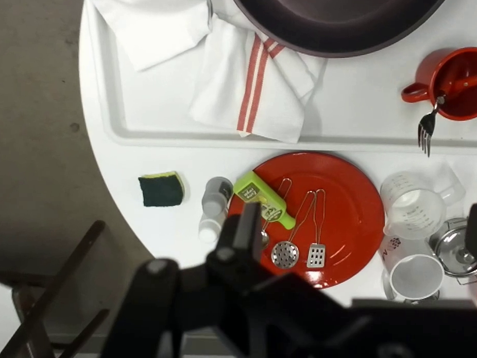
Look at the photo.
The white tray near 177,142 — depth (cm)? Number only. 57.0
The sponge near 162,189 — depth (cm)? Number only. 60.9
The red plate near 347,209 — depth (cm)? Number only. 60.1
How broad is the sponge near 162,189 (cm)? Number only. 7.1
